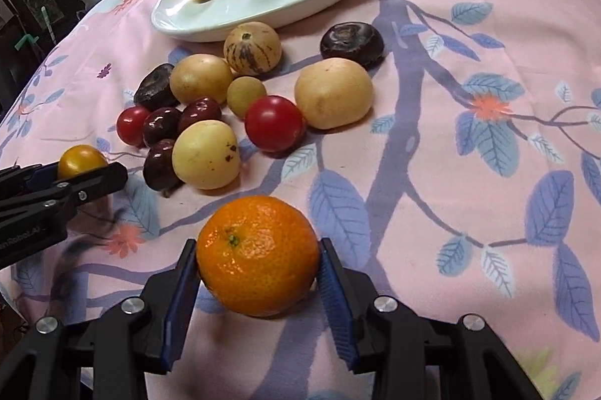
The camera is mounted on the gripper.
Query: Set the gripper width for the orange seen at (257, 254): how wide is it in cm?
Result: 4.3 cm.
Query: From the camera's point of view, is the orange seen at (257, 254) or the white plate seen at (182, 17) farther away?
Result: The white plate.
